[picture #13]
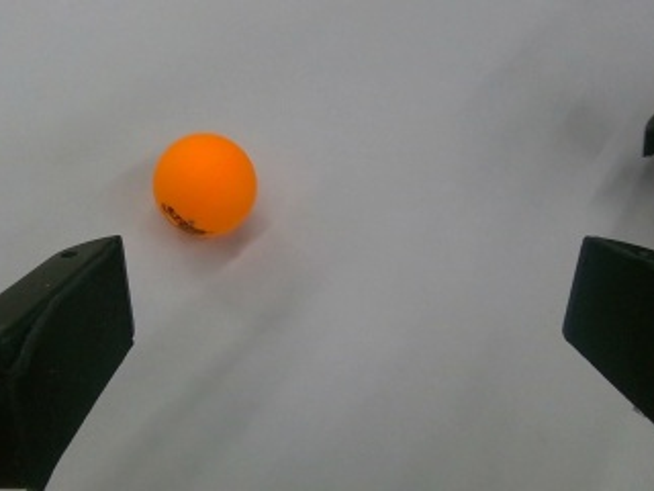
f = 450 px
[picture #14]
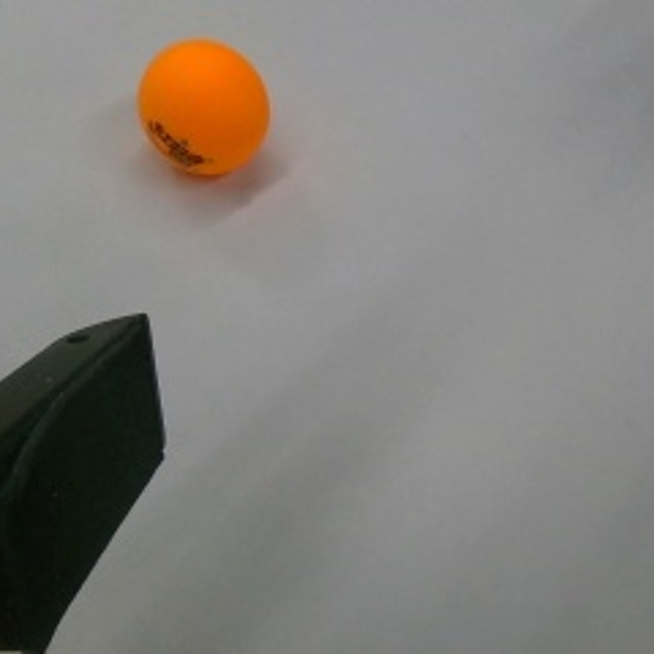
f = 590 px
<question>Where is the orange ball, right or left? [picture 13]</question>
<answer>left</answer>
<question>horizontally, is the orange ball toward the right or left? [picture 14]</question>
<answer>left</answer>
